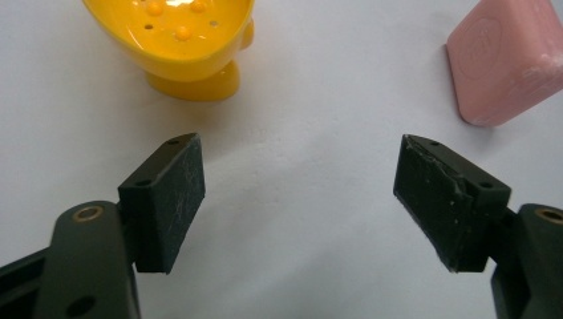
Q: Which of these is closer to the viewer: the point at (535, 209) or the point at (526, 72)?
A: The point at (535, 209).
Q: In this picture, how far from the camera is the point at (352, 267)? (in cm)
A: 13.0 cm.
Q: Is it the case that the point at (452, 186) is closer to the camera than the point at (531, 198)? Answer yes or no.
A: Yes.
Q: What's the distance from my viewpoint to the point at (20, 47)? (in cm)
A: 14.9 cm.
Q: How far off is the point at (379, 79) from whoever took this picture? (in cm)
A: 18.6 cm.
